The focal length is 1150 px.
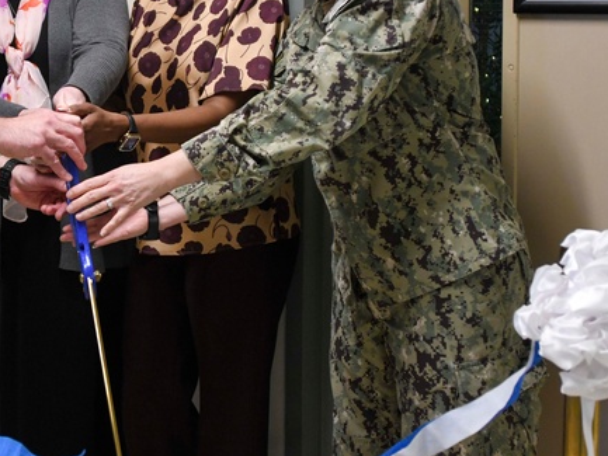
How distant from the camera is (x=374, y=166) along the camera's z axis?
213cm

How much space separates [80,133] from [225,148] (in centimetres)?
35

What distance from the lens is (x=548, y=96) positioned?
2312 mm

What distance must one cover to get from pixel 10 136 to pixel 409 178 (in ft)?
2.40

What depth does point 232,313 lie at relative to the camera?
7.95 feet

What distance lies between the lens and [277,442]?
9.04 ft

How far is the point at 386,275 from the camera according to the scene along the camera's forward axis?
2150 millimetres

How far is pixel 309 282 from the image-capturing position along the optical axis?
264 centimetres

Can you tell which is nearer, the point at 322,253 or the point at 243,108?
the point at 243,108

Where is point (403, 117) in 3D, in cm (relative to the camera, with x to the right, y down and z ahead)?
(18, -20, 209)

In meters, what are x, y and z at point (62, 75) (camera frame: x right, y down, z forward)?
(-0.53, -0.34, 2.49)

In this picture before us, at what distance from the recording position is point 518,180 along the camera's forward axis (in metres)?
2.38

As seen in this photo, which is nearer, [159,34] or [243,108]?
[243,108]

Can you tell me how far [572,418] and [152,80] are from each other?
124 centimetres

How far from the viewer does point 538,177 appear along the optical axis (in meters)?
2.35

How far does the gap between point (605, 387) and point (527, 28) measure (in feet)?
3.29

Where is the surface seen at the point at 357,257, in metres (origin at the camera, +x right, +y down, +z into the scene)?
(0.10, 0.05, 2.20)

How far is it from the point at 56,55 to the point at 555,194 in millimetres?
1083

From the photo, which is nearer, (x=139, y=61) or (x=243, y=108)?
(x=243, y=108)

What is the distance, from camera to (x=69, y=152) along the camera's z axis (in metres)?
2.15

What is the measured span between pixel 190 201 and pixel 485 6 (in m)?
0.74
